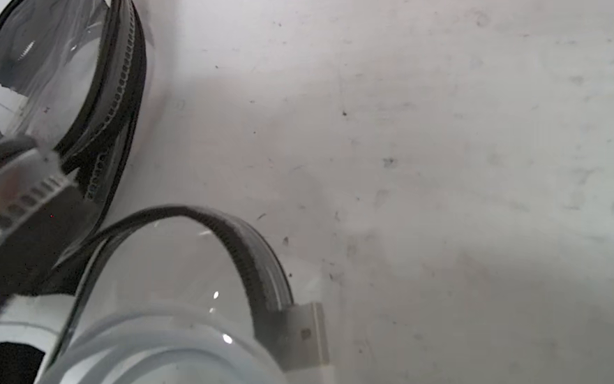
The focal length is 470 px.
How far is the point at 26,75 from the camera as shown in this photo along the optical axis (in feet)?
0.718

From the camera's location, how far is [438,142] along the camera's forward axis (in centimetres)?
14.1

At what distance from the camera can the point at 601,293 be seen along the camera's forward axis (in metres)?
0.115

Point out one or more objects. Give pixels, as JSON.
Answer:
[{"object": "cable", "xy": [161, 368]}]

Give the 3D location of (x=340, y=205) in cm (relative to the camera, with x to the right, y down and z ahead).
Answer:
(1.0, 0.4, 14.9)

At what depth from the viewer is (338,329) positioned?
0.460 feet

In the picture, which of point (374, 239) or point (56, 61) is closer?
point (374, 239)

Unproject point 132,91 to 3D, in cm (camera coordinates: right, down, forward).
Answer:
(-7.0, -3.8, 18.7)

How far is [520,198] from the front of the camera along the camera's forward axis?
128 millimetres

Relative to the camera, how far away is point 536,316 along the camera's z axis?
120mm

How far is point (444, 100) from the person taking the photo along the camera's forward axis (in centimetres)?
14.3

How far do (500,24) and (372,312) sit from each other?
0.089m

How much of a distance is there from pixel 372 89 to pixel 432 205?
0.042 meters

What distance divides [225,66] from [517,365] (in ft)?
0.453

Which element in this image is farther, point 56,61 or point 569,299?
point 56,61

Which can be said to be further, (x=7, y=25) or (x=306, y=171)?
(x=7, y=25)

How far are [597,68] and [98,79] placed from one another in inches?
6.51

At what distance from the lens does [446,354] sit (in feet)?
0.414
